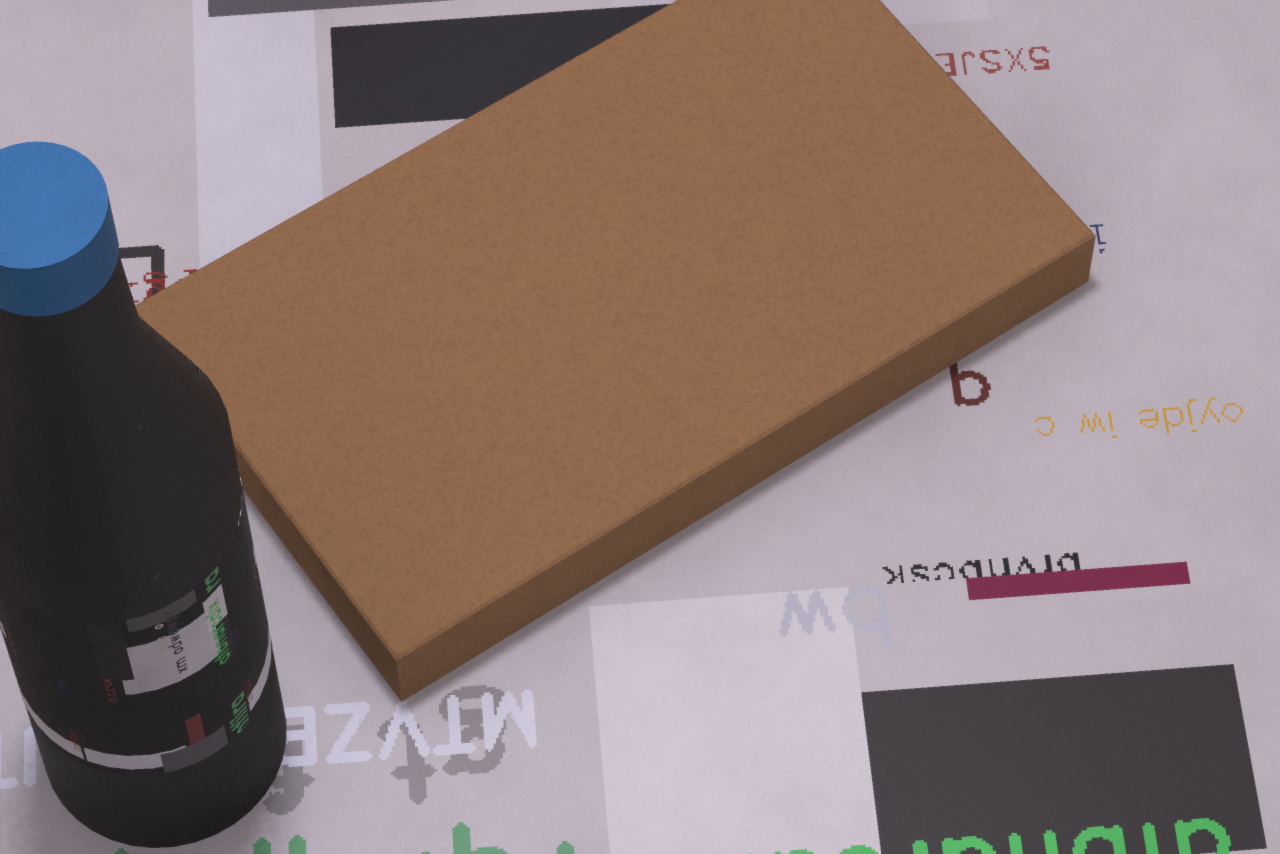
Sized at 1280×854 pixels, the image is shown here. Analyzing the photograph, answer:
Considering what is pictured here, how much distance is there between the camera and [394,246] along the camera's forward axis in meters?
0.995

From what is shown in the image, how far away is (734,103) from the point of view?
1.018m

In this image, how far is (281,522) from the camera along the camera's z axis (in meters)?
0.965

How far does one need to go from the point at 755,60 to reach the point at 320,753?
223mm

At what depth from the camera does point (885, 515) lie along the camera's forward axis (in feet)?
3.215

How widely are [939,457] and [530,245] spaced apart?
11.9 cm

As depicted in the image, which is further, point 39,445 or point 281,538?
point 281,538

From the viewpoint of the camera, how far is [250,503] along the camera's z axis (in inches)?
38.70

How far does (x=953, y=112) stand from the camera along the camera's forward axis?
3.334 feet

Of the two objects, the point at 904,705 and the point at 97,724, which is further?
the point at 904,705

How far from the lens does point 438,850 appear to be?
933 mm

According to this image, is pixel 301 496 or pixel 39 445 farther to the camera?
pixel 301 496

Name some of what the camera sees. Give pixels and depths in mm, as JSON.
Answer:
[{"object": "box", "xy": [611, 311], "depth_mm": 985}]

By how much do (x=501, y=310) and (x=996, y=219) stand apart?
0.130m

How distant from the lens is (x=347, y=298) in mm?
987

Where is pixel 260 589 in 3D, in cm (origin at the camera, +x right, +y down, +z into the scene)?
(-8.7, 3.7, 88.9)

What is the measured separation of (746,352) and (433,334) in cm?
8.0

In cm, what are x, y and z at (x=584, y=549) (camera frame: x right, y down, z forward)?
(-1.4, 3.0, 95.1)
